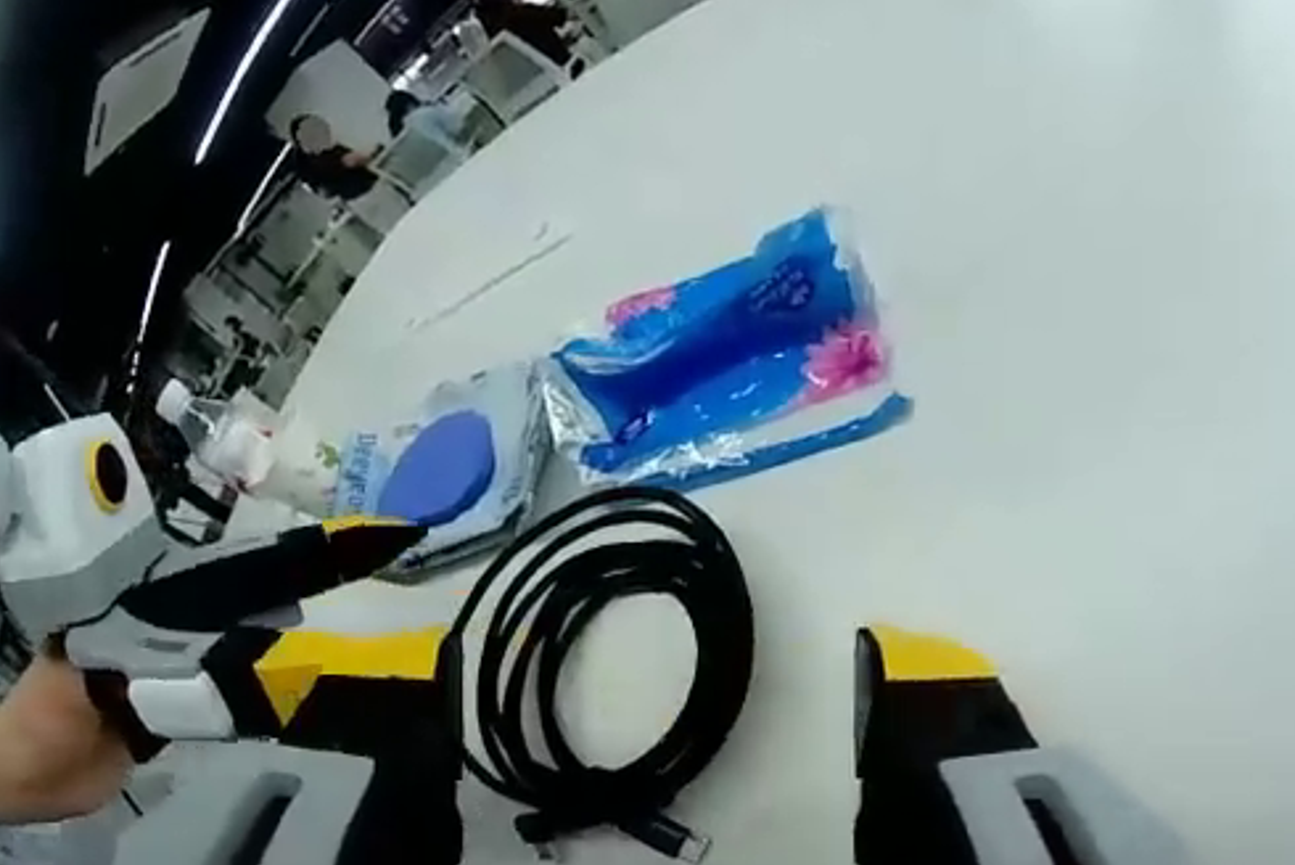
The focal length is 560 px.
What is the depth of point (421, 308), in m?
0.570
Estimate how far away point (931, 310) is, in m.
0.179
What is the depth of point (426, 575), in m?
0.270
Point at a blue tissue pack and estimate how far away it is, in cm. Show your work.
Position in the image: (733, 371)
Edge pixels: (559, 444), (875, 308)
Size in pixels = sqrt((875 - 559)^2 + (444 - 308)^2) = 344 px
Physical size ≈ 13.5 cm
Distance = focal length * physical size / size in pixels = 560 * 13.5 / 344 = 22.0 cm
